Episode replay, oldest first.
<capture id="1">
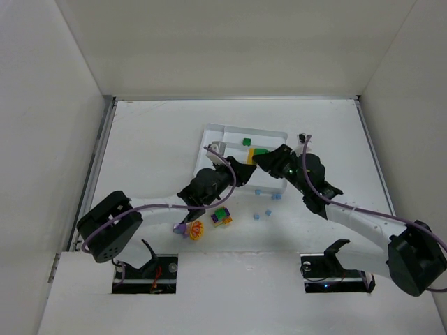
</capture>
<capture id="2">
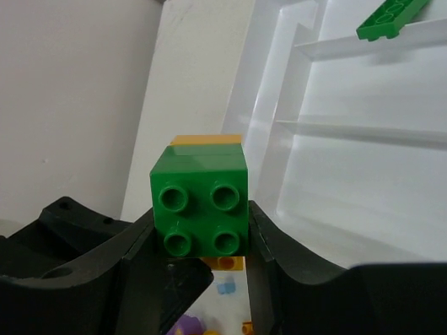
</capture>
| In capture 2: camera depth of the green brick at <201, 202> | 11 cm |
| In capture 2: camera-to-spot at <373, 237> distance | 27 cm |
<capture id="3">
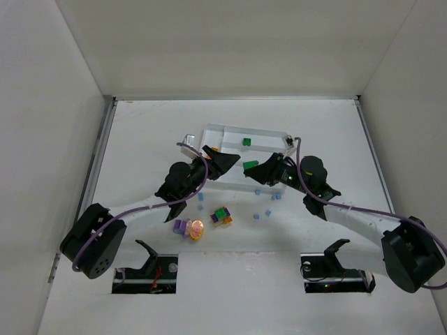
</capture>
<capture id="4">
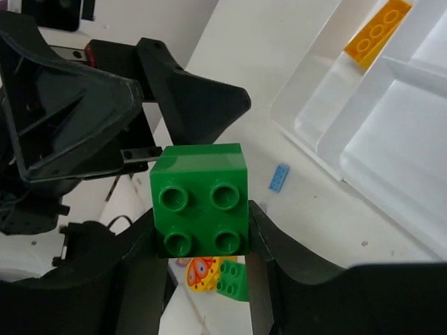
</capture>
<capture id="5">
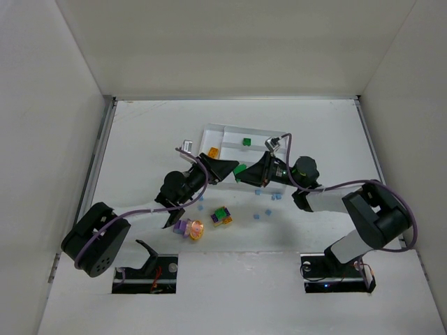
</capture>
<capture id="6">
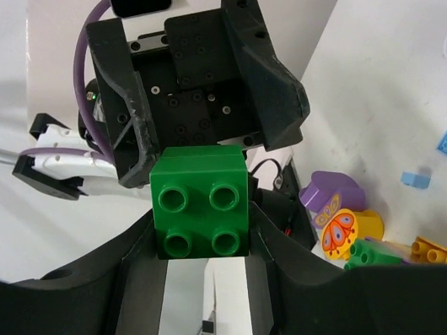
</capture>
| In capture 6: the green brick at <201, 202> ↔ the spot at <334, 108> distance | 43 cm |
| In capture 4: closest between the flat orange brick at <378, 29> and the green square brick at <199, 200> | the green square brick |
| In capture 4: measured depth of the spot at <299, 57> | 42 cm |
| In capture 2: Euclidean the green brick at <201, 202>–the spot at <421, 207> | 21 cm |
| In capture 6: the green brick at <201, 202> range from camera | 11 cm |
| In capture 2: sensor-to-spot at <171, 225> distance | 11 cm |
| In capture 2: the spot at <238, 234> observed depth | 11 cm |
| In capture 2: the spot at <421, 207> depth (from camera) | 25 cm |
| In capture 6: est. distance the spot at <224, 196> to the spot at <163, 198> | 2 cm |
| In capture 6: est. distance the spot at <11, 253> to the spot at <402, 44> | 124 cm |
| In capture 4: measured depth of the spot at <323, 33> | 34 cm |
